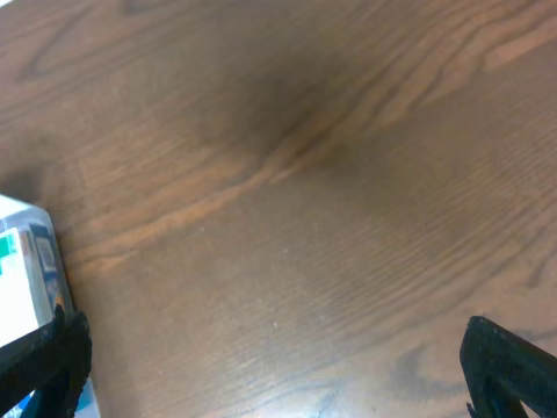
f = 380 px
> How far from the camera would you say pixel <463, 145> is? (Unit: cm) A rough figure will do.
33 cm
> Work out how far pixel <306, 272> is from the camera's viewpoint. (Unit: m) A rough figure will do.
0.33 m
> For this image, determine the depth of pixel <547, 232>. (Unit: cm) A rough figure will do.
31 cm
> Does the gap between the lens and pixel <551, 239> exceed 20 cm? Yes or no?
Yes
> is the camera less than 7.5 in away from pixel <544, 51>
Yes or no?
No
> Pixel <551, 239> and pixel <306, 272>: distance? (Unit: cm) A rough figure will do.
20 cm
